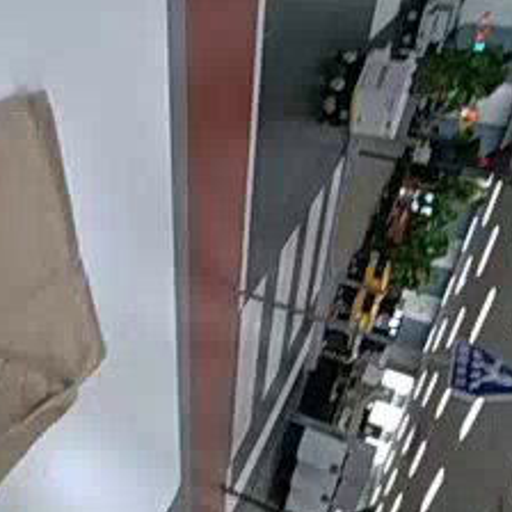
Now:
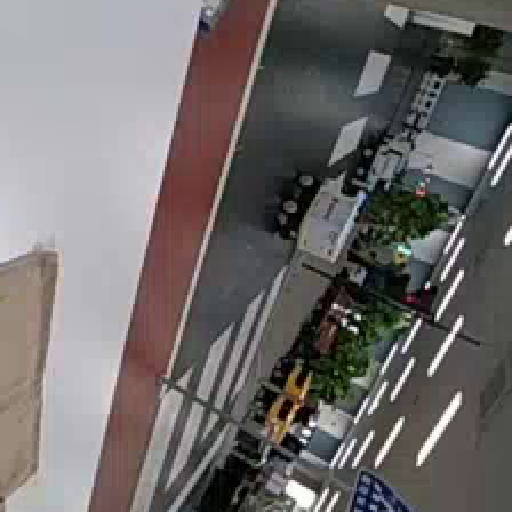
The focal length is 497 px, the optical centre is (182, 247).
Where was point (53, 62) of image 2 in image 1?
out of view
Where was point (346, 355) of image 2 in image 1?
[422, 238]
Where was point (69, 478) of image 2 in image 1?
[145, 368]
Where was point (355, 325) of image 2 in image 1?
[427, 206]
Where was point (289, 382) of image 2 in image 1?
[367, 275]
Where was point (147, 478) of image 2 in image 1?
[243, 389]
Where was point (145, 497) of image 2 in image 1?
[244, 406]
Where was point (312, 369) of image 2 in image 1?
[389, 258]
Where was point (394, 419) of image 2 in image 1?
[484, 292]
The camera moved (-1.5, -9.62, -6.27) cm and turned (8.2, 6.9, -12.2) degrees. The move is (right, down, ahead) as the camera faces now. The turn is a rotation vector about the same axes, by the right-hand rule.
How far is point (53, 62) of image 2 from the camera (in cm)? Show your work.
In image 1: out of view, so can't triangulate
Depth ≈ 36.7 cm
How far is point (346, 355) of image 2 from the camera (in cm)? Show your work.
In image 1: (422, 238)
Lens distortion: small
With the camera's turn undone = (422, 238) rotated by (-8.2, -6.9, 12.2) degrees = (344, 351)
Disparity in y = 351 - 355 = -4 px, too small to triangulate
Depth ≈ 991.8 cm
